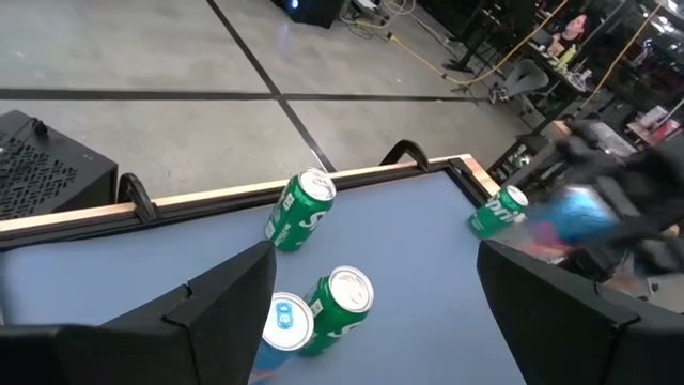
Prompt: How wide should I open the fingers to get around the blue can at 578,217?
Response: Just about 78 millimetres.

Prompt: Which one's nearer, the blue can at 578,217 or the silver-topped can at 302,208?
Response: The blue can is in front.

